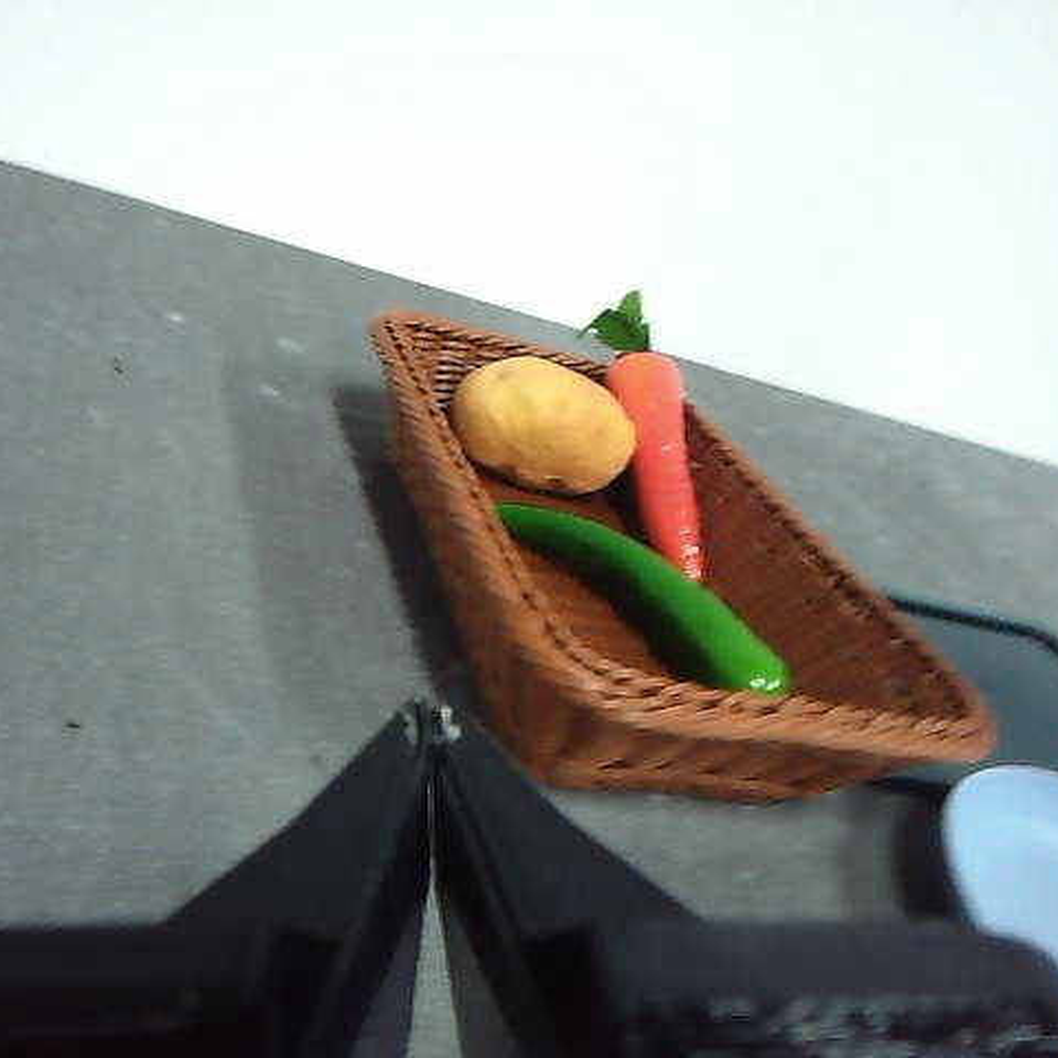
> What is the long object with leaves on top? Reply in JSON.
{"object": "carrot"}
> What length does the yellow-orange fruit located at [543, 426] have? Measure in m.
0.091 m
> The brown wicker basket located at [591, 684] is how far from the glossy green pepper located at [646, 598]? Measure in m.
0.132 m
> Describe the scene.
A brown wicker basket sits on a grey surface, holding a yellow potato-like item, a red-orange carrot with green leaves and a curved, glossy green vegetable. Black gripper fingers reach in from the bottom of the view. A pale blue rounded object and part of a dark-rimmed item are visible at the right edge.
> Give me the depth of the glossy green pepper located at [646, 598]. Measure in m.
0.409 m
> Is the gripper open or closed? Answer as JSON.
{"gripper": "closed"}
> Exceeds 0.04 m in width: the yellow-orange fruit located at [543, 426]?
yes
